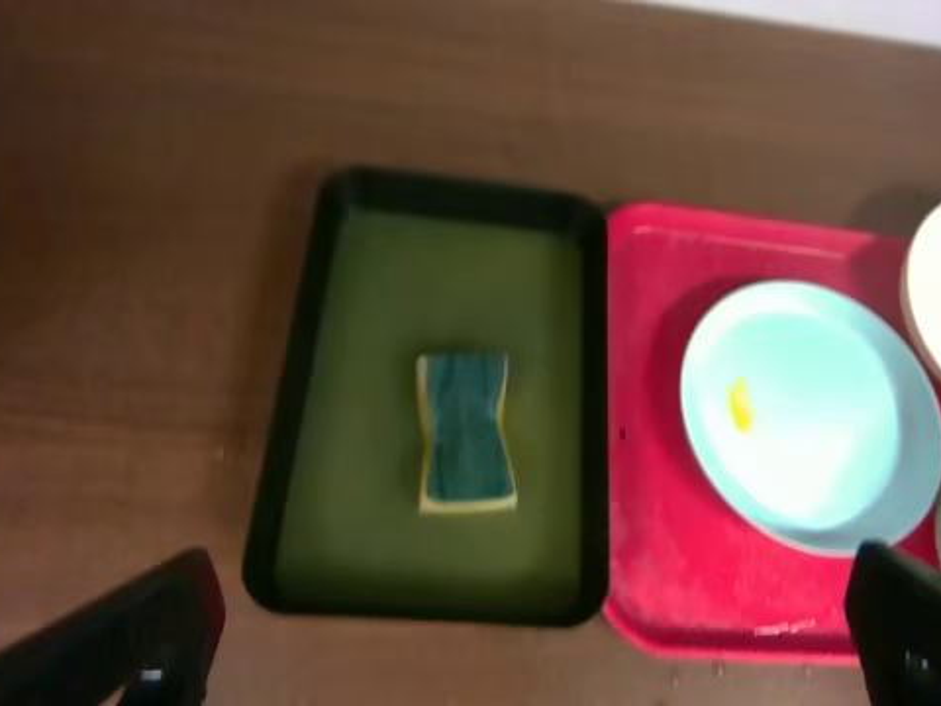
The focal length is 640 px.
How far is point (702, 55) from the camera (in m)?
0.564
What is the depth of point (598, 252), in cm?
43.4
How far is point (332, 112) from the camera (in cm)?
47.3
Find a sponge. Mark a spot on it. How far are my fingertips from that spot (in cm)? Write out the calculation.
Where the fingertips would meet: at (533, 579), depth: about 9.5 cm
Sponge: at (461, 379), depth: about 38.0 cm
Forward = object depth - fingertip depth = 38.0 - 9.5 = 28.5 cm
Right of the fingertips: about -4.6 cm
Down from the fingertips: about -1.9 cm
Straight-line distance = sqrt(forward^2 + right^2 + down^2) = sqrt(28.5^2 + (-4.6)^2 + (-1.9)^2) = 28.9 cm
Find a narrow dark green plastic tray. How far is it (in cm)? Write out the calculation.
Location: (487, 206)
Opposite edges: (423, 619), (443, 178)
Apparent span = sqrt((443 - 423)^2 + (619 - 178)^2) = 441 px
Physical span: about 27.3 cm
Depth = focal length * physical span / apparent span = 640 * 27.3 / 441 = 39.6 cm
